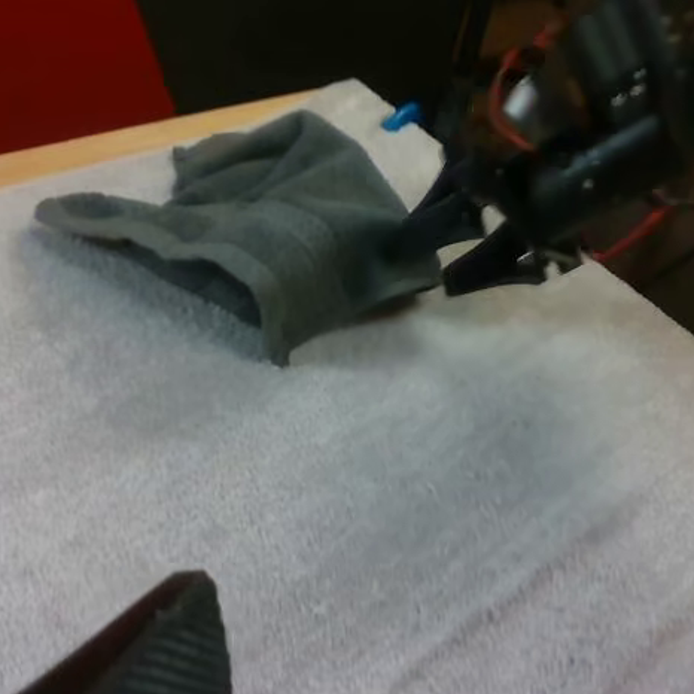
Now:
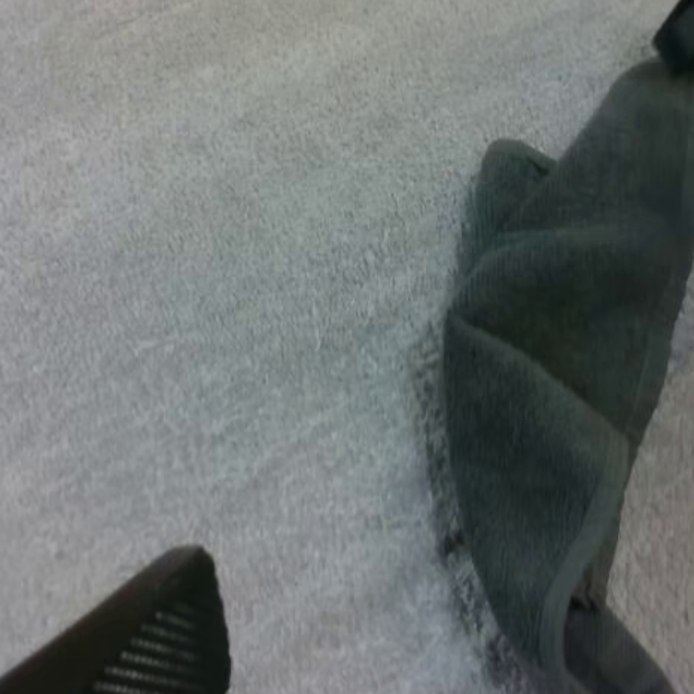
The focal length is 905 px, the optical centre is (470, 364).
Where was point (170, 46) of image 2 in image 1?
[4, 469]
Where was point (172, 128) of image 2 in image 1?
[0, 553]
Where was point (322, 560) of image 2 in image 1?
out of view
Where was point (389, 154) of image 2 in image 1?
[218, 559]
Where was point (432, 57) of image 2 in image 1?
[260, 460]
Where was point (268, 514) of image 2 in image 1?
out of view
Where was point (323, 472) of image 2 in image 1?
out of view
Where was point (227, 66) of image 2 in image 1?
[60, 484]
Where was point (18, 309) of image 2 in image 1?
out of view
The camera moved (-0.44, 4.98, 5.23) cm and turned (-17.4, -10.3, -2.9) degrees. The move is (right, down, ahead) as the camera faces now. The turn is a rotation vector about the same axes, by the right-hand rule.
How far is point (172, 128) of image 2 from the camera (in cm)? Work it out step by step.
Match in image 1: (0, 553)
Lens distortion: small
With the camera's turn undone = (0, 553) rotated by (17.4, 10.3, 2.9) degrees = (194, 253)
Parallax in y = 253 - 128 = 125 px
Pixels from centre = 253 - 364 = -111 px
Depth = (focal length × move down - pixels from centre × move ahead) / parallax = (905 × 4.98 - (-111) × 5.23) / 125 = (4506.9 - (-580.53)) / 125 = 5087.43 / 125 = 40.7 cm
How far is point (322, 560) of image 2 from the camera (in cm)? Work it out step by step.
Match in image 1: out of view, so can't triangulate
Depth by eye ≈ 33.8 cm
